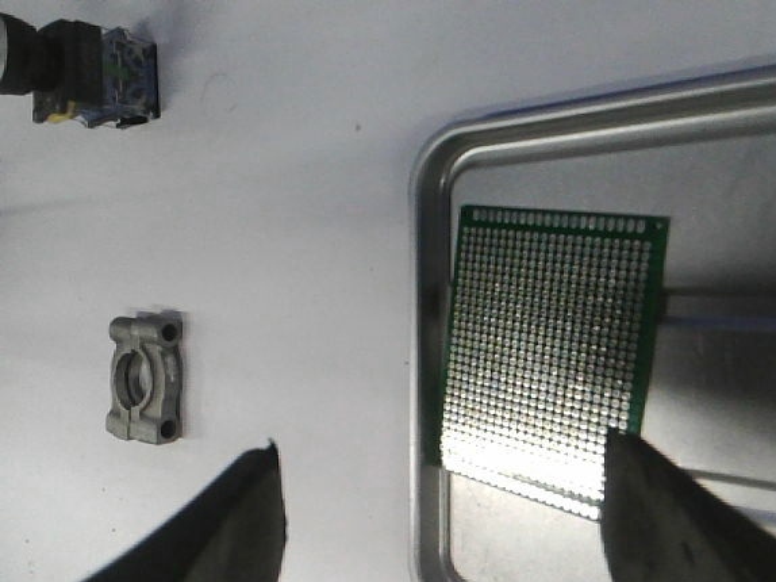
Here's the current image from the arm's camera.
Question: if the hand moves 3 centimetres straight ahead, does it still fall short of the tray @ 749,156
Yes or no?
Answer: yes

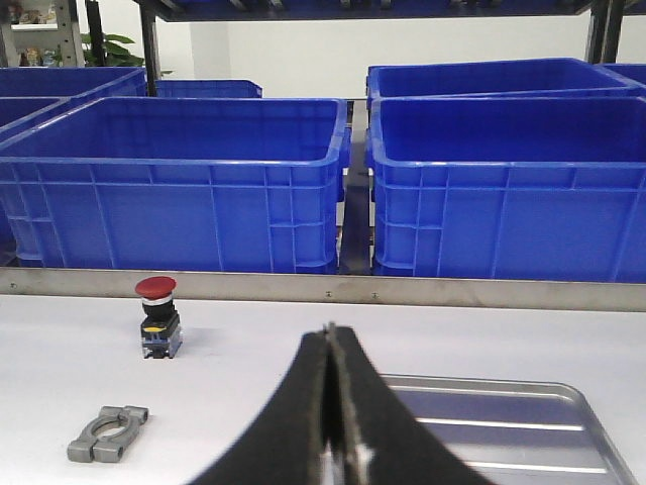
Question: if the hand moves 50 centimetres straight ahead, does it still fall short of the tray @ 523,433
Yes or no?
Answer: no

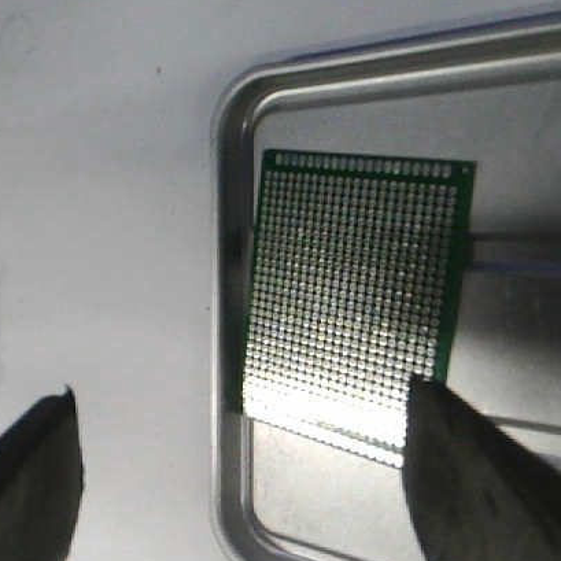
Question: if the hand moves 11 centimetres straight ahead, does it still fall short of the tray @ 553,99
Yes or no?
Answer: no

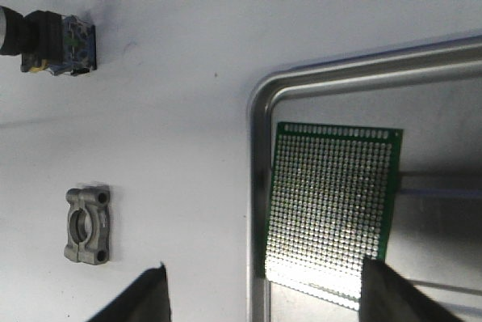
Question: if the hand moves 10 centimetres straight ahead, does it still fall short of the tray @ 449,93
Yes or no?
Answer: no

